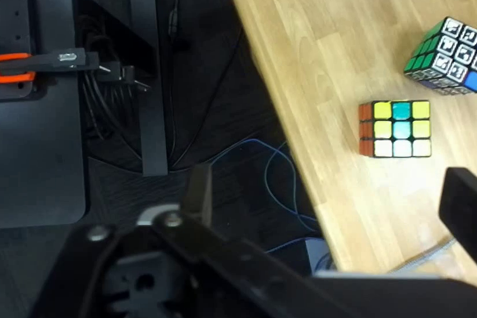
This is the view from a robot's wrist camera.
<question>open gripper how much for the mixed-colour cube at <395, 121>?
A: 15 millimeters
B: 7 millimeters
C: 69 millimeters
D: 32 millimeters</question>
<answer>C</answer>
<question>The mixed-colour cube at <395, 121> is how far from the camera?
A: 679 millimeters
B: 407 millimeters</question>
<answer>B</answer>
